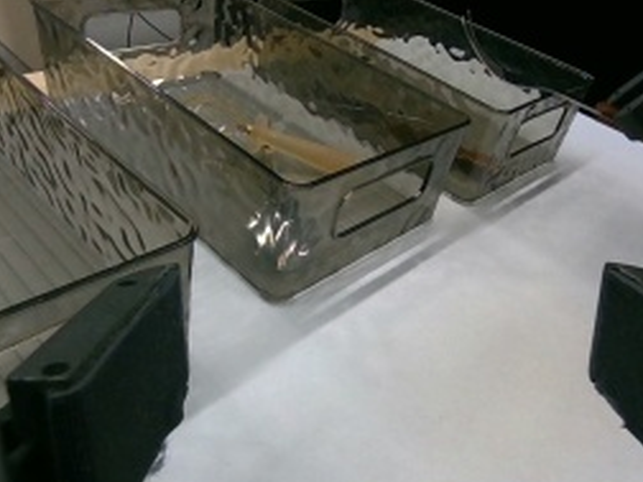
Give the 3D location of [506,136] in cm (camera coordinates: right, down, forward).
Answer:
(12.8, -7.2, 37.8)

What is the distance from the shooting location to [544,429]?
0.259m

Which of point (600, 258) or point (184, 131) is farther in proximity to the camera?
point (600, 258)

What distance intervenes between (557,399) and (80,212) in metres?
0.264

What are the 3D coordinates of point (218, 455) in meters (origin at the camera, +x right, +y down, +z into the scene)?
(-0.042, 0.087, 0.224)

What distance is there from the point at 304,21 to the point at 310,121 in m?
0.086

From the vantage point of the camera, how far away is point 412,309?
309 millimetres

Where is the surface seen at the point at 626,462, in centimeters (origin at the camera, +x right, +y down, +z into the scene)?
(14.4, 10.4, 25.0)

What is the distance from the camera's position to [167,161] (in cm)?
31.7

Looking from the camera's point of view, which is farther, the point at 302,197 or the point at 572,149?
the point at 572,149

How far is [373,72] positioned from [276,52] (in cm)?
10.1

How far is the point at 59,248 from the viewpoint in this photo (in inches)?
11.75

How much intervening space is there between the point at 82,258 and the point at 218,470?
14.0cm

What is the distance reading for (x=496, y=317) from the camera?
31.6 cm

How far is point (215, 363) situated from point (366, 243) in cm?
11.7

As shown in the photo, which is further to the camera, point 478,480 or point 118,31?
point 118,31

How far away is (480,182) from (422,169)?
0.199 ft

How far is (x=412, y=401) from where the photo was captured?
0.260 m

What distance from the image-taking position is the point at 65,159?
0.282m

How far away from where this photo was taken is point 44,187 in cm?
31.9

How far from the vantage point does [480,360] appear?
0.943 ft

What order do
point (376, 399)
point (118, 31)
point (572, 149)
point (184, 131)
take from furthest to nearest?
point (572, 149), point (118, 31), point (184, 131), point (376, 399)

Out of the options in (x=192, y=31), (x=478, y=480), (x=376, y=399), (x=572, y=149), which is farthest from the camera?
(x=572, y=149)
